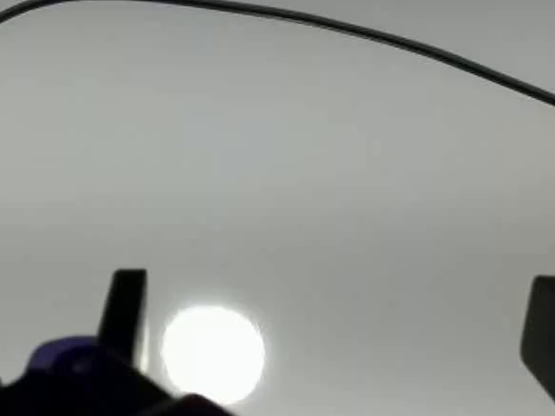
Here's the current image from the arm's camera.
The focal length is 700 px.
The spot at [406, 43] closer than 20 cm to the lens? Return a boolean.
false
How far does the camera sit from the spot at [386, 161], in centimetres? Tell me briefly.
Measured from the camera, the spot at [386, 161] is 44.8 cm away.
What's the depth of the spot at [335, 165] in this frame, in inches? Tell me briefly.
The estimated depth of the spot at [335, 165] from the camera is 17.7 in.
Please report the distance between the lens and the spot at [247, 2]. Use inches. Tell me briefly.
Along the camera's viewing axis, the spot at [247, 2] is 16.3 in out.
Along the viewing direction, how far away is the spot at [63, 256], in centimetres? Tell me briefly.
From where the picture was taken, the spot at [63, 256] is about 48.4 cm away.
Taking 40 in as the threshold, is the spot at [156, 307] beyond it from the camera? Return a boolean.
false
